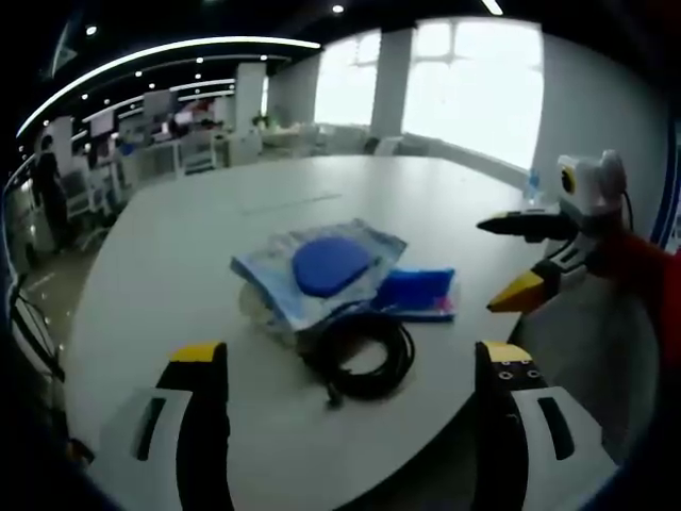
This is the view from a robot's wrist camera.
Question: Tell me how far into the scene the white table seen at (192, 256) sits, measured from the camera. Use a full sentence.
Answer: From the lens, the white table seen at (192, 256) is about 35.4 cm away.

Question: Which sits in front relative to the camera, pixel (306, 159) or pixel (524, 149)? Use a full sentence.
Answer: Comparing how far pixel (306, 159) and pixel (524, 149) are from the camera, the nearer is pixel (306, 159).

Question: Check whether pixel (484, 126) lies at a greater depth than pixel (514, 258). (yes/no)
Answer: Yes.

